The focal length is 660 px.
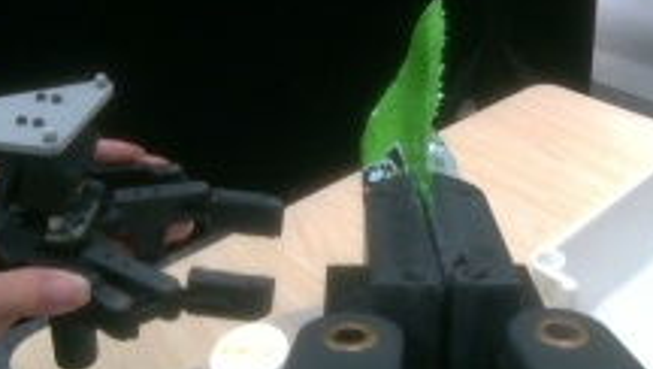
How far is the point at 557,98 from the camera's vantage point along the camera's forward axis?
0.685 meters

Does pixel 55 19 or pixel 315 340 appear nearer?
pixel 315 340

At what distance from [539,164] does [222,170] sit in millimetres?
924

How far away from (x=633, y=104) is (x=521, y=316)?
1976 mm

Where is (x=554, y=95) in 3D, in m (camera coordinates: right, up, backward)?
(0.246, 0.096, -0.695)

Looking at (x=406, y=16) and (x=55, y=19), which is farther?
(x=406, y=16)

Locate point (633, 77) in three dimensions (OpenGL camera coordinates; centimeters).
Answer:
(93.9, 32.8, -196.0)

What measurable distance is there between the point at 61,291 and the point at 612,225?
324mm

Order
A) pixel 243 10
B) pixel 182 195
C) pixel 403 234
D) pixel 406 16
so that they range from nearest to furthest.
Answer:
pixel 403 234 < pixel 182 195 < pixel 243 10 < pixel 406 16

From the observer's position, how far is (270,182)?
149.5cm

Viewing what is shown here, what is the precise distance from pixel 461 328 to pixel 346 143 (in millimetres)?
1492

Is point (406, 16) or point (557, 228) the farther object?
point (406, 16)

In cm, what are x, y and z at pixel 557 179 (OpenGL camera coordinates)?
(20.4, 0.4, -56.9)

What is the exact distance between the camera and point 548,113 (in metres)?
0.665

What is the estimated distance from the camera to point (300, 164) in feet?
4.997

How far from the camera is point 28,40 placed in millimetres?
1117

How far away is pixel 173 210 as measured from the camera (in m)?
0.354

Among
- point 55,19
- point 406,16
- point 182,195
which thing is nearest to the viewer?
point 182,195

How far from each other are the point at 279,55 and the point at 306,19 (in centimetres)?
9.6

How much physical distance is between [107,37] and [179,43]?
135mm

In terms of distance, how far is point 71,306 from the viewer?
29.1 cm

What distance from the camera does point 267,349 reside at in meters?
0.257

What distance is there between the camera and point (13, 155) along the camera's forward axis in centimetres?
28.9
